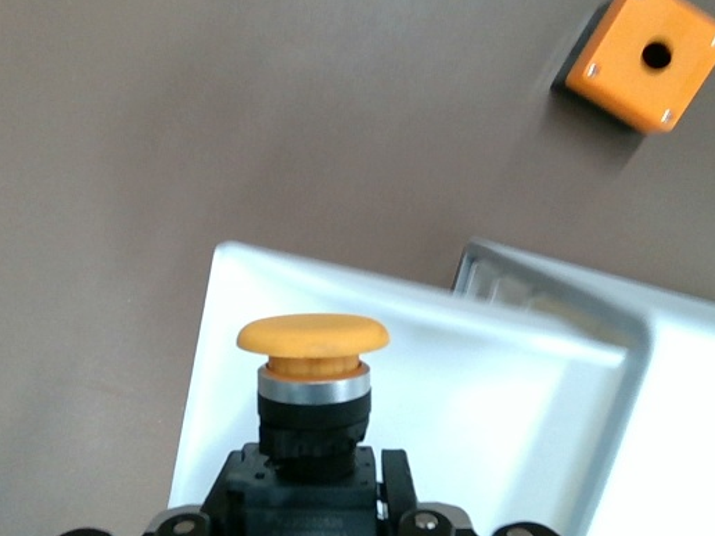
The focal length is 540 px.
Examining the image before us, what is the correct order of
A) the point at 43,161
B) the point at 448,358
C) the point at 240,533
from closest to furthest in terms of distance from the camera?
the point at 240,533 < the point at 448,358 < the point at 43,161

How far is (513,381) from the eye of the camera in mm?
255

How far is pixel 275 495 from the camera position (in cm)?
12.9

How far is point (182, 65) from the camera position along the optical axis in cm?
43.1

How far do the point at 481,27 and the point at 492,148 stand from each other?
3.73 inches

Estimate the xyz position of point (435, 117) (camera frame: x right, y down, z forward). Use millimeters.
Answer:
(64, -123, 440)

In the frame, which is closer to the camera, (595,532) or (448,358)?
(595,532)

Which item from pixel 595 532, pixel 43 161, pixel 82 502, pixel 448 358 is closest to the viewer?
pixel 595 532

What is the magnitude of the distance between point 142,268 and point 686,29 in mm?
451

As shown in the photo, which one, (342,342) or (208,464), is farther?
(208,464)

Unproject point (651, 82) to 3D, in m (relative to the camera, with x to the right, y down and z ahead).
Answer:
(0.204, -0.129, 0.374)

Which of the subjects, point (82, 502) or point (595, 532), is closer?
point (595, 532)

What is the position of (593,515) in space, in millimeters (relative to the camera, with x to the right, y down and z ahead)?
(94, 99, 210)

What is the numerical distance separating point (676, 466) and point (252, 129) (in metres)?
0.369

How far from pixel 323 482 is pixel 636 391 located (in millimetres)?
136

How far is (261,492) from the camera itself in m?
0.129

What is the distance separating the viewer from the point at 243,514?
0.131 m

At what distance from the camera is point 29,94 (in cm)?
43.3

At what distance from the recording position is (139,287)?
463 millimetres

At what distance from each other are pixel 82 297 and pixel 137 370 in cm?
8.1

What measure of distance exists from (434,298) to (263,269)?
0.277 ft

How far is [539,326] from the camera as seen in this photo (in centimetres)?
25.2

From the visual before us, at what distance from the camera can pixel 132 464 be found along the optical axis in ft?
1.625
